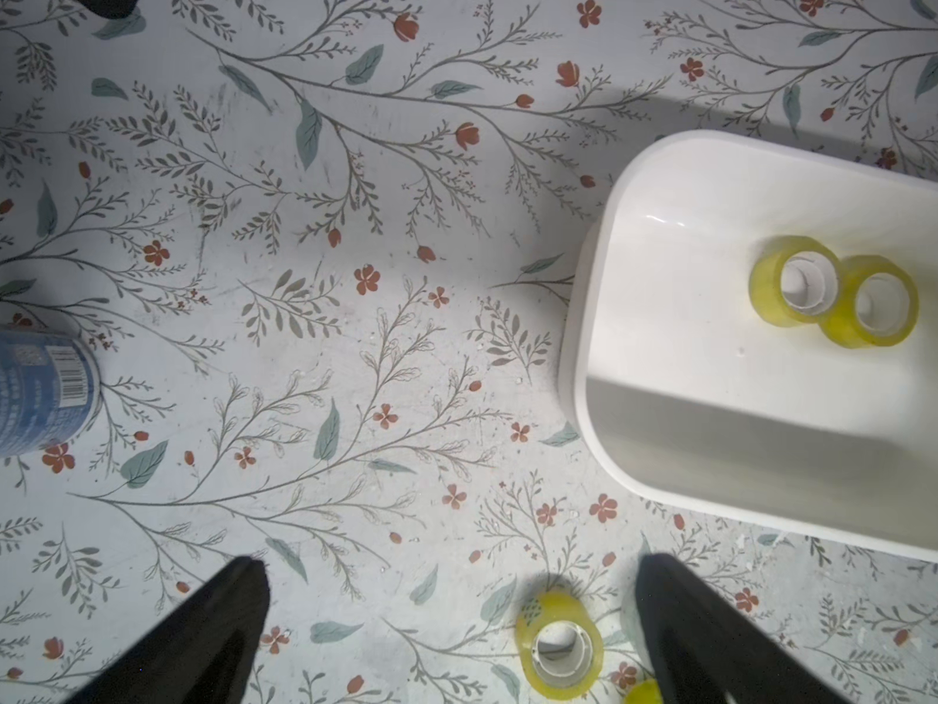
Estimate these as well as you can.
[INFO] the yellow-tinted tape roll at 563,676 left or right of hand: right
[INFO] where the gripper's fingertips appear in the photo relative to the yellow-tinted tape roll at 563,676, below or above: above
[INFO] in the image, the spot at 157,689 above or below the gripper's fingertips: below
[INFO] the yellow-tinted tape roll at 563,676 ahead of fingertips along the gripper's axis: 0.064 m
